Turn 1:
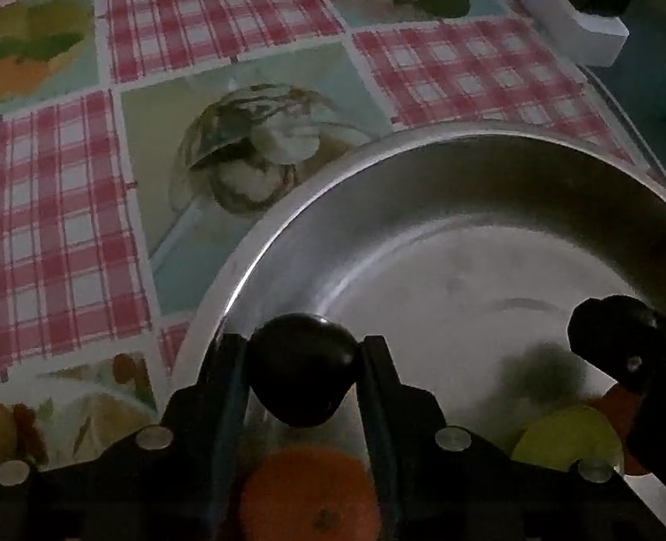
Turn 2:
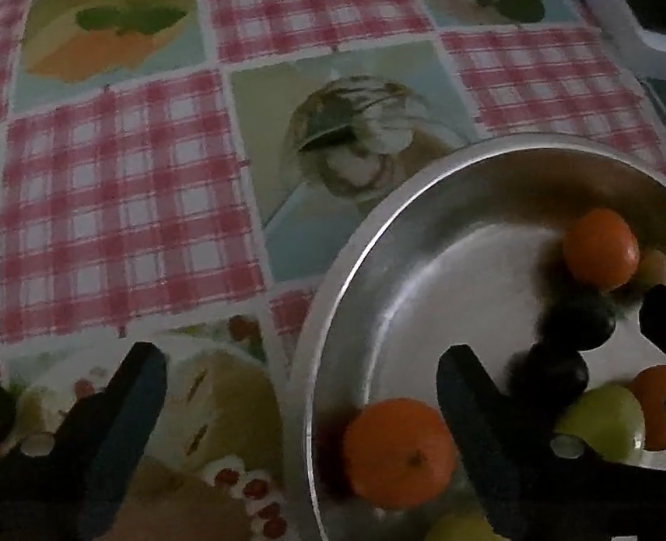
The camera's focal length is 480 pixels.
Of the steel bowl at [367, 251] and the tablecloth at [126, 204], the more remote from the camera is the tablecloth.
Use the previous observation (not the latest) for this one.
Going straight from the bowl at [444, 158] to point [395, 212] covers 2.8 centimetres.
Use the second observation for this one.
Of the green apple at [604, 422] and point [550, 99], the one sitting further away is point [550, 99].
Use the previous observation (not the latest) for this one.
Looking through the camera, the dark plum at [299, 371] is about 11.3 centimetres away.
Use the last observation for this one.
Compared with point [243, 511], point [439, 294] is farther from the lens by 3.2 centimetres.
